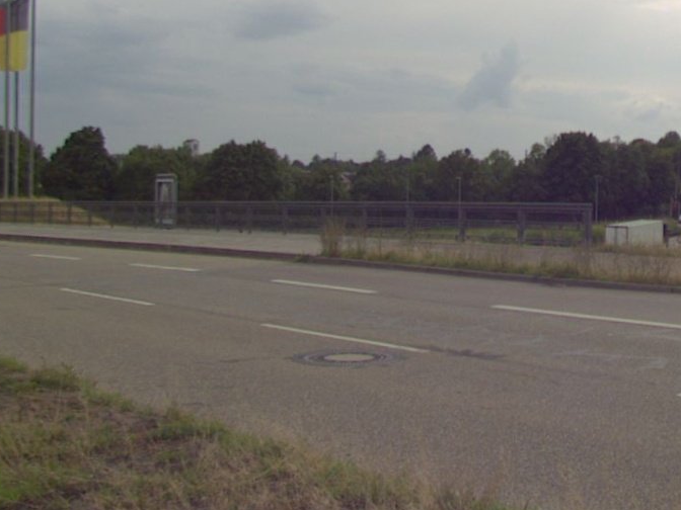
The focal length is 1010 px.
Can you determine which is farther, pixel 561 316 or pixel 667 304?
pixel 667 304

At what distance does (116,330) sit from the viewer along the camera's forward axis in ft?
41.3

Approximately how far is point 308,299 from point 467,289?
10.3ft

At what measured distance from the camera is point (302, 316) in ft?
46.7

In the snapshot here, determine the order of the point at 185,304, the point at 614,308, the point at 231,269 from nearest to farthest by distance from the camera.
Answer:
1. the point at 614,308
2. the point at 185,304
3. the point at 231,269

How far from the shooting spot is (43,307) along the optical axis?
15.5 metres

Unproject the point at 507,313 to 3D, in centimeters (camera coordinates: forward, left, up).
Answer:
(1442, -238, -83)

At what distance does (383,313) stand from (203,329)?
2.90 m

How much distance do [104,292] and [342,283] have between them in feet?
14.1

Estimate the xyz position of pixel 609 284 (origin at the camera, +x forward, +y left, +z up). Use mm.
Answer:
(17685, -4769, -557)

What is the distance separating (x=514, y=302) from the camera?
16.1 meters

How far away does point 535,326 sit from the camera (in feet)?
41.1

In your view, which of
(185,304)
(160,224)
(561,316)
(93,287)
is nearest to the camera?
(561,316)

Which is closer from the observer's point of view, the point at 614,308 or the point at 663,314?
the point at 663,314

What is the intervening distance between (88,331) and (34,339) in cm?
90

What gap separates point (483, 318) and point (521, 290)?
4806mm

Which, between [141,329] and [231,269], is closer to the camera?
[141,329]

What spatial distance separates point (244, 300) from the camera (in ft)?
54.5

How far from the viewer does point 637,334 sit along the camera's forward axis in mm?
11826

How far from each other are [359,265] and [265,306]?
774 centimetres

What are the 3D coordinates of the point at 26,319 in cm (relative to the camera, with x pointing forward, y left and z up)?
(1390, 376, -73)

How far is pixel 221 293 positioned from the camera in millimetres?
17954

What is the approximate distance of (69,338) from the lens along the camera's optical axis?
11.7 m
